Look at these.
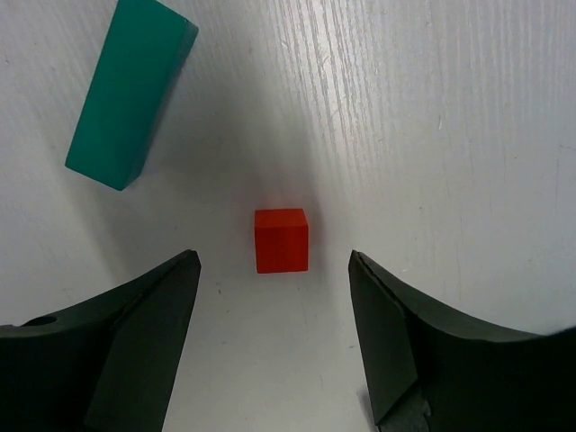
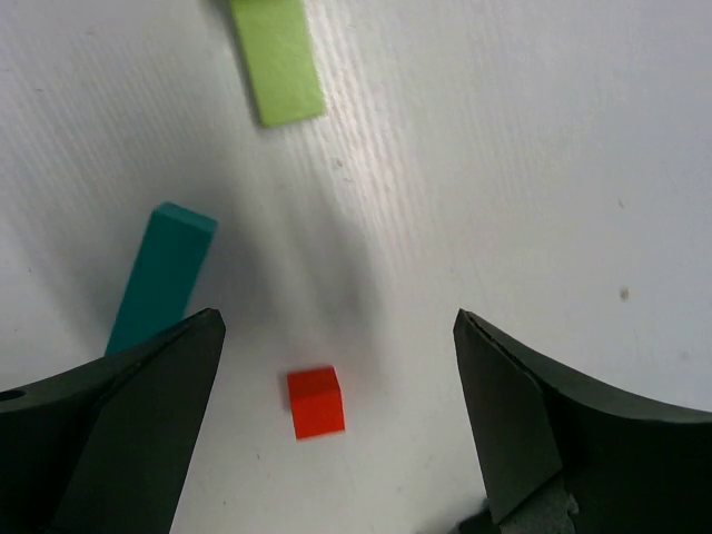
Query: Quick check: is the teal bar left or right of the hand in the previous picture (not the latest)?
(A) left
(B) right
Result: A
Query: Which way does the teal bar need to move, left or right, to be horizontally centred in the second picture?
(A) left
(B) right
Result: B
